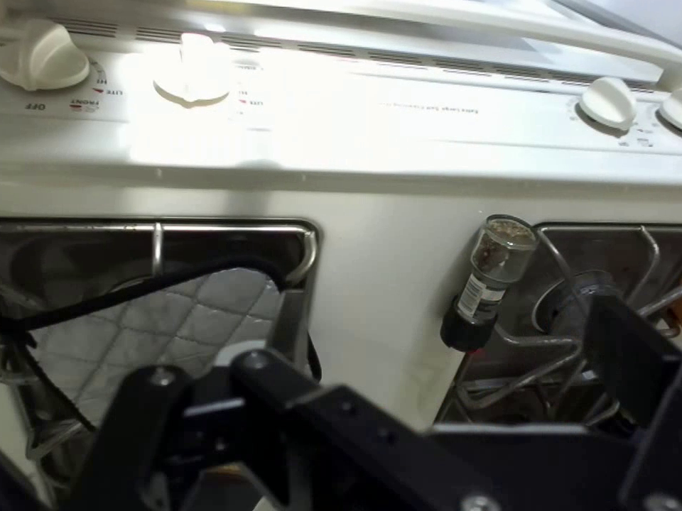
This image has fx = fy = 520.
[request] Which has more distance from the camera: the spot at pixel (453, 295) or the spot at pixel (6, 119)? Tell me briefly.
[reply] the spot at pixel (453, 295)
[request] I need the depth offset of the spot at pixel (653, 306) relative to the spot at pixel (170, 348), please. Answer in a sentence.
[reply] It's 14.1 cm deeper.
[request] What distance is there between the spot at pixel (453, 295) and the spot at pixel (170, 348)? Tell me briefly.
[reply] approx 22.8 cm
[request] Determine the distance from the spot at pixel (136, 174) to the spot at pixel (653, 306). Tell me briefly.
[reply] 46.0 cm or so.
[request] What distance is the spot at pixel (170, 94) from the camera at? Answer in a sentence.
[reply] It's 32.6 cm away.
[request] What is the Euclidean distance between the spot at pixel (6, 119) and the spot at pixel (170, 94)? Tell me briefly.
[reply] Best guess: 9.0 cm.
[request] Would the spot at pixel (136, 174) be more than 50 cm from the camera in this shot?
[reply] No
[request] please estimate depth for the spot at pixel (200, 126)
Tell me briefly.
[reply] Close to 32.1 cm.
